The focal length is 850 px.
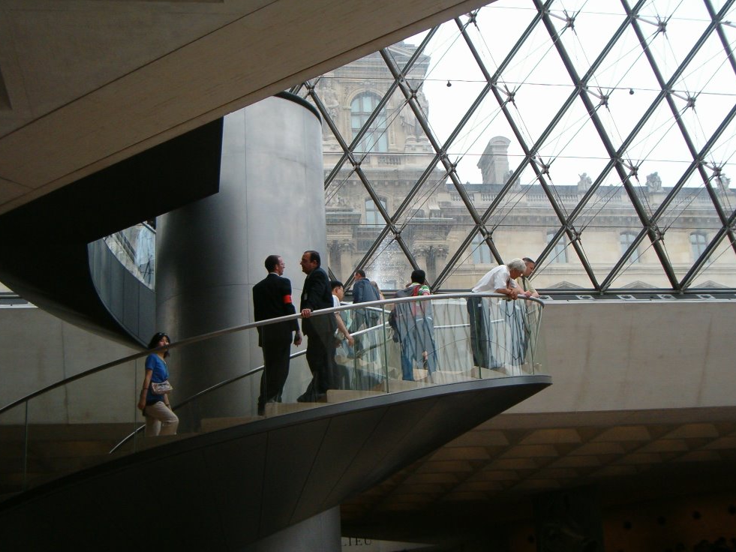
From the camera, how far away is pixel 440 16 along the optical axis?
257 inches

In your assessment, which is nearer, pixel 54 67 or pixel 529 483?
pixel 54 67

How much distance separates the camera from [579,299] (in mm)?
21153

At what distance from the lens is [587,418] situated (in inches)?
766

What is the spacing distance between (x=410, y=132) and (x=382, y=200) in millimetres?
2060

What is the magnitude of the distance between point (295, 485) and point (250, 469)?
101 centimetres

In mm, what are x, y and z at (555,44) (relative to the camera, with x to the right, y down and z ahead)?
(5058, -6241, 22920)

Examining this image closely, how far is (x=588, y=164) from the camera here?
2248 centimetres

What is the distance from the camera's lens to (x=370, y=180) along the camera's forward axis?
21453 millimetres

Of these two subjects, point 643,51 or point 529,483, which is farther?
point 529,483

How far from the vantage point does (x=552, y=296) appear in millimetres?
21314

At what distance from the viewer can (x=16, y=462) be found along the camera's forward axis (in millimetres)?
10153

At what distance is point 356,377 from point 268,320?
1.23m

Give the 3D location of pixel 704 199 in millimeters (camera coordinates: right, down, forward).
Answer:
(9089, -2079, 22956)

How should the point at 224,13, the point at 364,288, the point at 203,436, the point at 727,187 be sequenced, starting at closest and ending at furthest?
the point at 224,13 < the point at 203,436 < the point at 364,288 < the point at 727,187

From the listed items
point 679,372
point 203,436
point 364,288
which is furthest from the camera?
point 679,372

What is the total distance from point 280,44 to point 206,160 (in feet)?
17.9

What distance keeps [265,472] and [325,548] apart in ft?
11.1

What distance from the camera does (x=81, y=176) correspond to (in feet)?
27.5

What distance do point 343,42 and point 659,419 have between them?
1605 cm

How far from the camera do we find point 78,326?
16115mm

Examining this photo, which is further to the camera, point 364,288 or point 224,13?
point 364,288

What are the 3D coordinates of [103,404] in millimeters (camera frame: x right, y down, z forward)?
(-3127, 1523, 10099)
